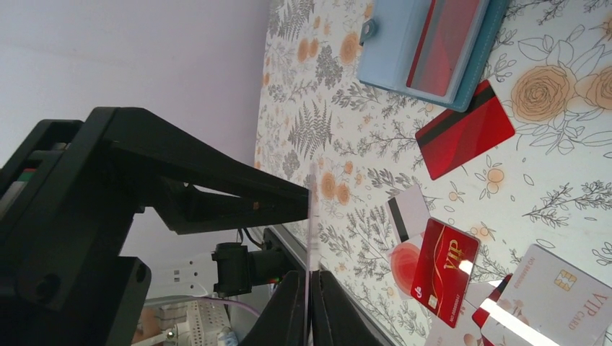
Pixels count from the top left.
**need width of the red VIP card at (446, 269)
Give it in cm. No need to be exact. Number only.**
5

**Need the farther of the white VIP card at (556, 287) and the teal card holder at (426, 43) from the camera.**
teal card holder

**For this image, determine the depth of the red VIP card at (446, 269). Give it in cm. No need to be exact. Number only.**
28

**What is the distance between the red VIP card at (446, 269) and the white VIP card at (556, 287), measured point to point? Give it in cm. No need to be exact. Number only.**
9

